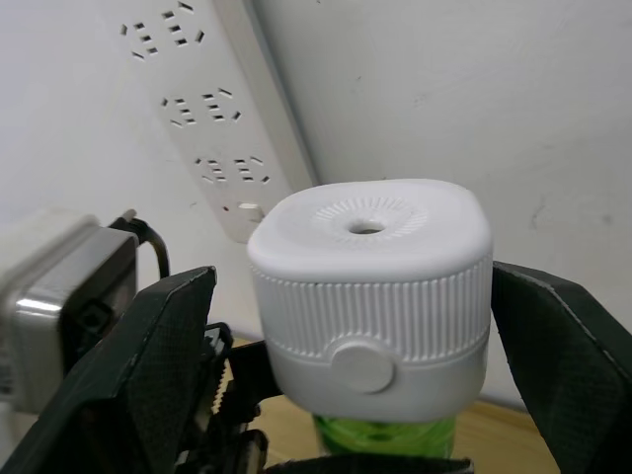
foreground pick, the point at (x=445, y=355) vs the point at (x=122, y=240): The point at (x=445, y=355)
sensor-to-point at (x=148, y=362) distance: 6.4 cm
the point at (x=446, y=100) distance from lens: 17.9 cm
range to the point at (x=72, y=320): 8.7 cm
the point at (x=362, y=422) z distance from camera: 8.6 cm
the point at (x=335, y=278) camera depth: 7.1 cm
